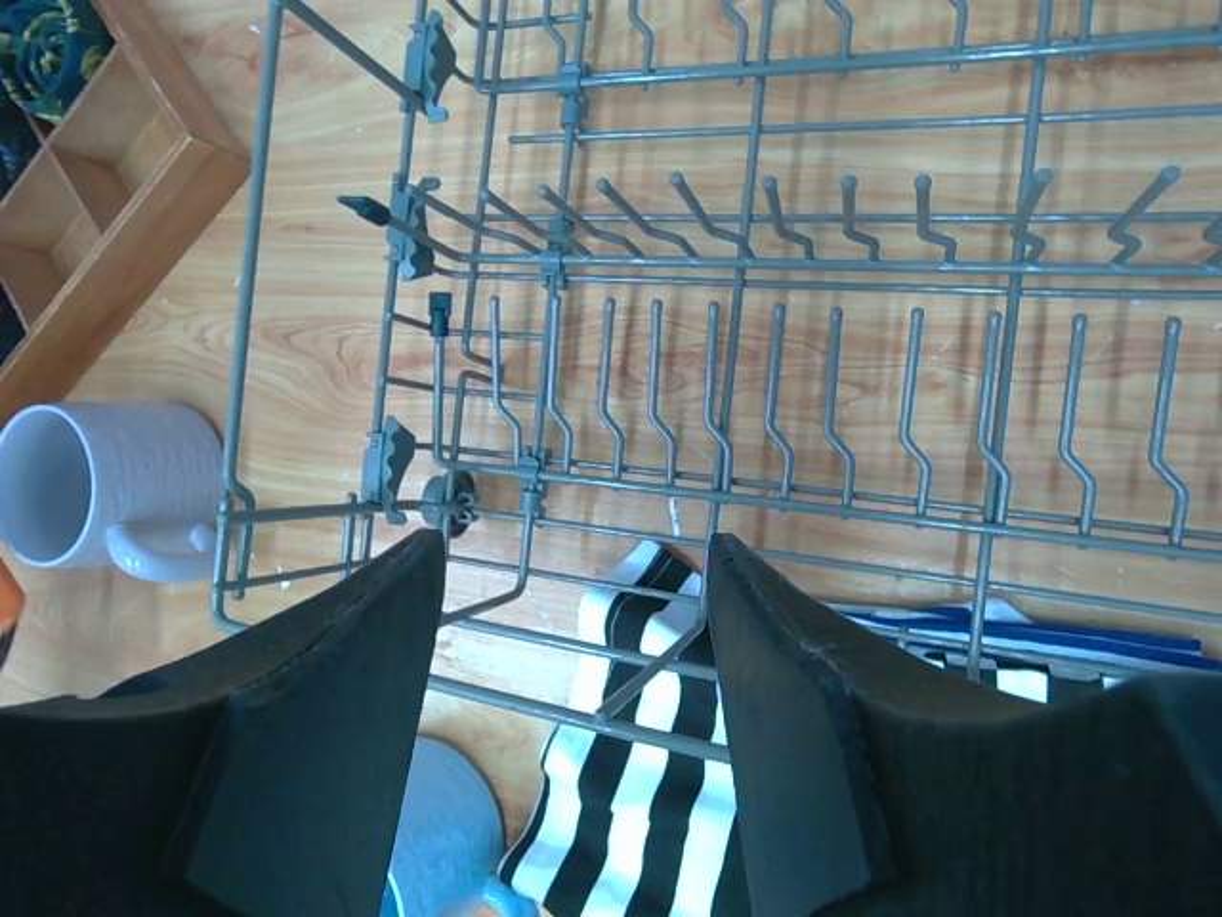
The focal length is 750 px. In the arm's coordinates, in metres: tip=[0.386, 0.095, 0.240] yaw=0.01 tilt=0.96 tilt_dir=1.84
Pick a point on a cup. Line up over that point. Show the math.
Cup: pixel (117, 486)
Going straight down, the gripper lands at: (751, 514)
Offset right in the picture ≈ -0.335 m
Offset up in the picture ≈ 0.014 m
Picture right, in the arm's axes = (cos(yaw), sin(yaw)) = (cos(0.01), sin(0.01)) = (1.000, 0.010)
Picture up, in the arm's axes = (-sin(yaw), cos(yaw)) = (-0.010, 1.000)
Move = offset right × picture right + offset up × picture up = -0.335 × (1.000, 0.010) + 0.014 × (-0.010, 1.000) = (-0.335, 0.011) m
Target = tip + move = (0.386, 0.095) + (-0.335, 0.011) = (0.051, 0.106) m
Distance to move = √((-0.335)² + 0.011²) = 0.335 m
Lined up already (within 0.02 m)? 0.335 ≥ 0.02, so no
